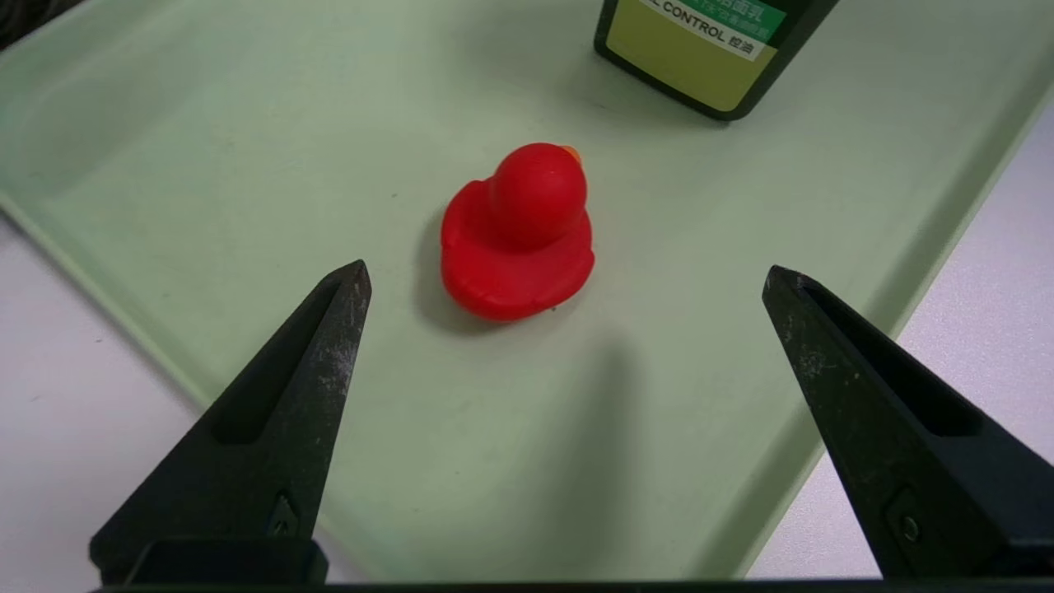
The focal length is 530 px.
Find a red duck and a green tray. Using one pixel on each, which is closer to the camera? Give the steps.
Red duck: pixel (518, 234), depth ≈ 14.3 cm
Green tray: pixel (165, 165), depth ≈ 16.9 cm
Depths: 14.3 < 16.9
Closer to the camera: red duck
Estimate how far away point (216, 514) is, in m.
0.06
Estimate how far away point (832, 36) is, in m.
0.21
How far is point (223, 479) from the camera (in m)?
0.07
